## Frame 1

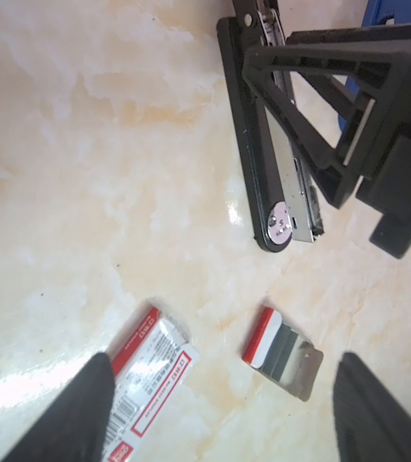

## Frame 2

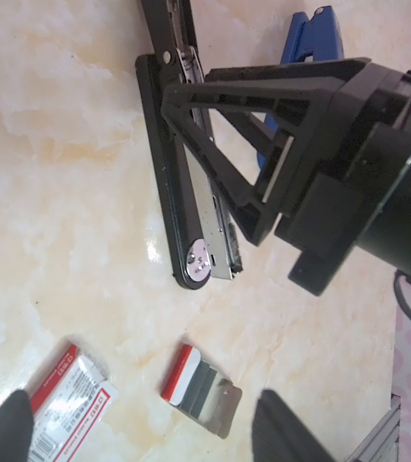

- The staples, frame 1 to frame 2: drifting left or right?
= left
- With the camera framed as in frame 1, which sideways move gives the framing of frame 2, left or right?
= right
